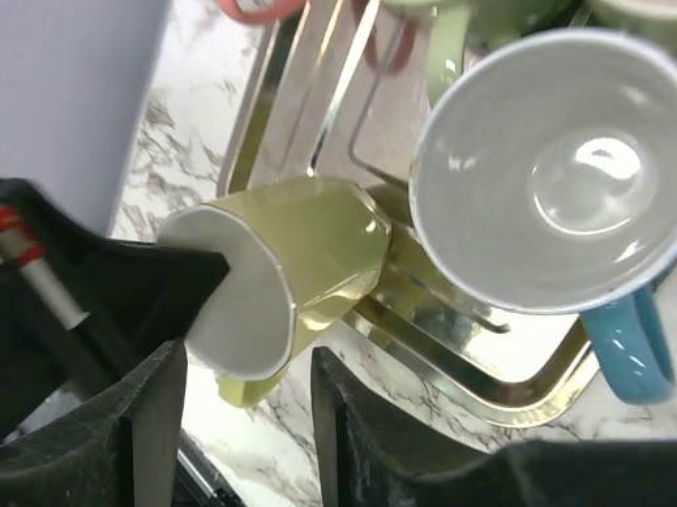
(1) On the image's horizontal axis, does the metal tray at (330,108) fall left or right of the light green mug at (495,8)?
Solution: left
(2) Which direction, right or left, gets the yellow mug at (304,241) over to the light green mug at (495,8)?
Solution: right
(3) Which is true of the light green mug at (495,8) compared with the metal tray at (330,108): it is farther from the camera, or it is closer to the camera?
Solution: closer
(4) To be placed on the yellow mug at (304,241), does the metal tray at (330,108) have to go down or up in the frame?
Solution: down
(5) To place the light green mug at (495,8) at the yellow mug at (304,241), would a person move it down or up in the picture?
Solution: down
